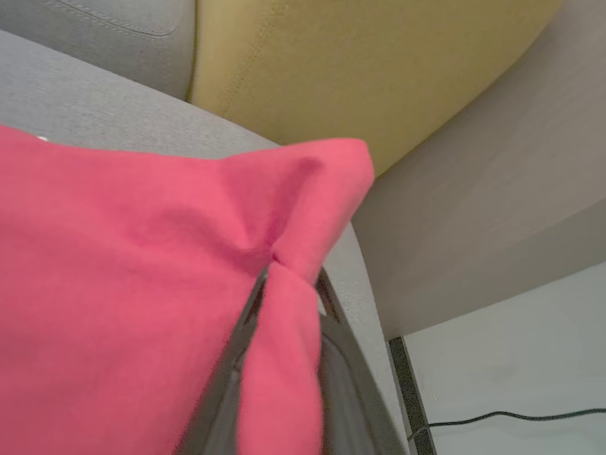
From the lens, point x=536, y=130 is about 16.7 inches away.
The camera is separated from point x=409, y=127 by 18.0 inches.
Checking point x=451, y=42 against point x=267, y=130, the farther from the camera turns out to be point x=267, y=130.
Looking through the camera, point x=469, y=201 is about 18.4 inches away.
The nearer to the camera, of point x=140, y=144 and point x=226, y=97, is point x=140, y=144.
The distance separating point x=140, y=144 and point x=267, y=130 is roughly 7.8 inches.
